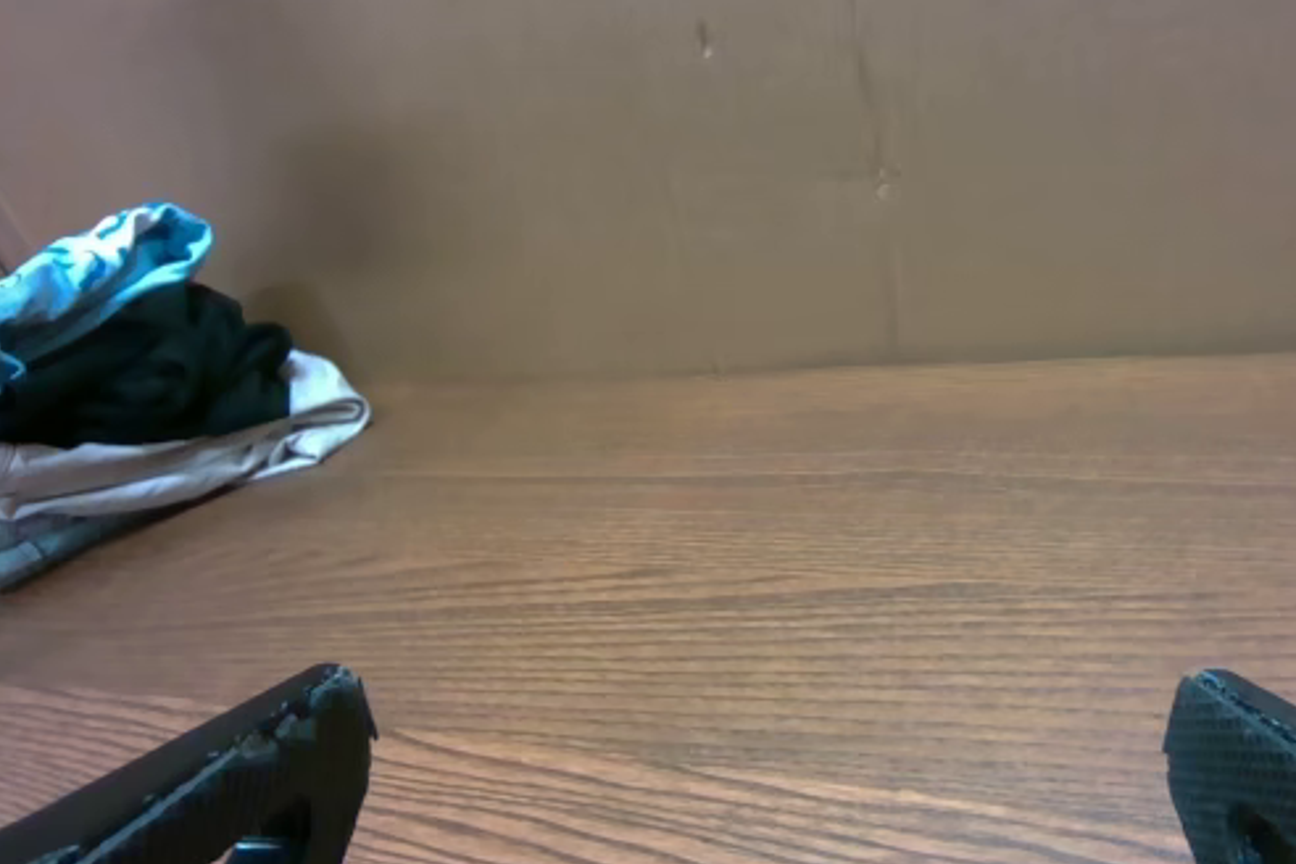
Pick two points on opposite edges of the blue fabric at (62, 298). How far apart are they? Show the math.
True size ≈ 5.8 cm
Endpoints: (41, 254), (79, 335)
Size in the image = √((79 − 41)² + (335 − 254)²) = 89 px
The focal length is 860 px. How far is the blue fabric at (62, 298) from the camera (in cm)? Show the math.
Depth = focal length × true size / size in the image = 860 × 5.8 / 89 = 56.0 cm
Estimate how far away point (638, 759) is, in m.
0.34
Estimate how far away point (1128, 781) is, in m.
0.29
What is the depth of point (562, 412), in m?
0.66
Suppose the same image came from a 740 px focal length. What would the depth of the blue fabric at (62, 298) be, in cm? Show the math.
Depth = focal length × true size / size in the image = 740 × 5.8 / 89 = 48.2 cm
